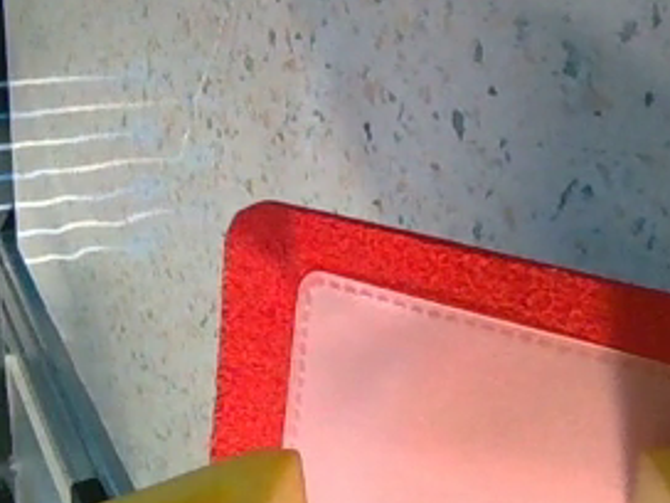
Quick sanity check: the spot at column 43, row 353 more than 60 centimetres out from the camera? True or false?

False.

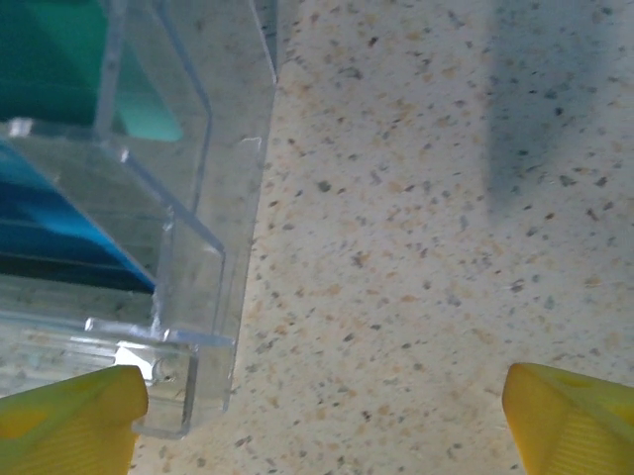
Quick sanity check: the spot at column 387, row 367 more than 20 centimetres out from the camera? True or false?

False.

